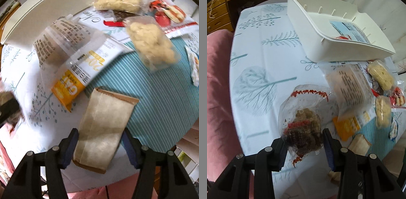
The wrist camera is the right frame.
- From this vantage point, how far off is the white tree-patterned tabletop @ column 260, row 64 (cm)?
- 17.8cm
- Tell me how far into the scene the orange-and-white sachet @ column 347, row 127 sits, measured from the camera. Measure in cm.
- 17.5cm
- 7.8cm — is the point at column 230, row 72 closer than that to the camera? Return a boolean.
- False
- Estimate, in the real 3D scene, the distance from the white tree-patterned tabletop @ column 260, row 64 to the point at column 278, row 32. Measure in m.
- 0.109m
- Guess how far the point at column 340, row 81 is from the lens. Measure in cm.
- 16.6cm
